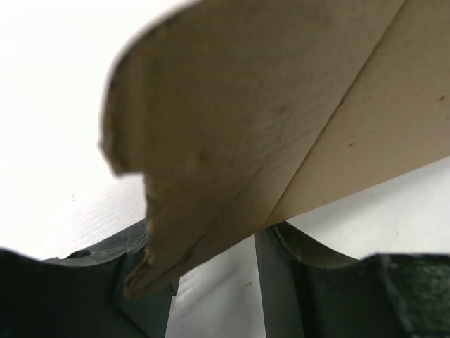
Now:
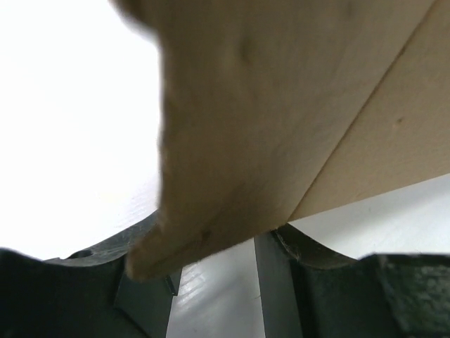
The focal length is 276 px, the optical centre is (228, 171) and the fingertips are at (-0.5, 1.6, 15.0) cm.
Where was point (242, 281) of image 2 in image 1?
[236, 276]
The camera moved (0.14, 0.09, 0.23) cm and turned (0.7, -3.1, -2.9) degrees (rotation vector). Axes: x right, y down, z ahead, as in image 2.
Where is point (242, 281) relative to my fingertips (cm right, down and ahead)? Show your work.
In image 1: (236, 276)
Lens distortion: small
With the camera's turn undone = (236, 276) rotated by (-0.7, 3.1, 2.9) degrees = (246, 281)
Shift in x = 246 − 242 = 4 px, too small to triangulate
Estimated depth ≈ 17.0 cm
Right of the camera = (x − centre x) × depth ÷ focal length = (242 − 228) × 17.0 ÷ 276 = 0.9 cm
Down from the camera = (y − centre y) × depth ÷ focal length = (281 − 171) × 17.0 ÷ 276 = 6.8 cm
From the fingertips = (right, down, depth) − fingertips = (0.9, 6.8, 17.0) − (-0.5, 1.6, 15.0) = (1.4, 5.2, 2.0) cm
Between the fingers? no
